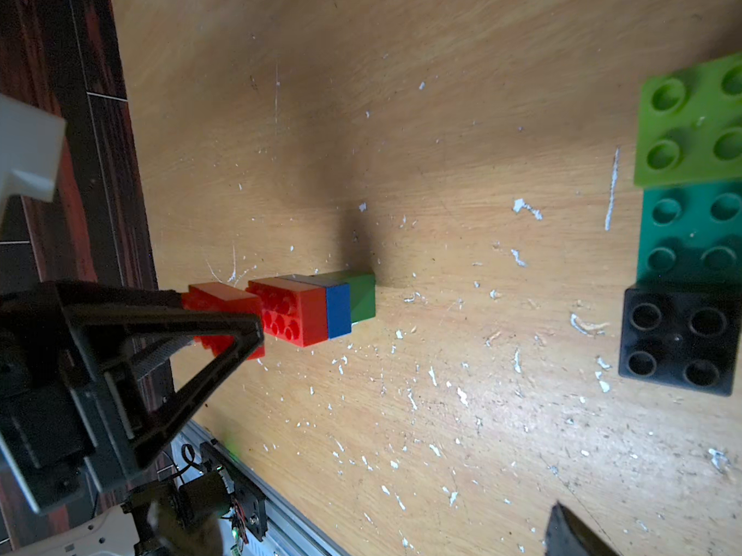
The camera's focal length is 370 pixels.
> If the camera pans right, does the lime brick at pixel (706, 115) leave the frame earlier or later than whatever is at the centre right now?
later
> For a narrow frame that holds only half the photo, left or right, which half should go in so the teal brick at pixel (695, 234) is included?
right
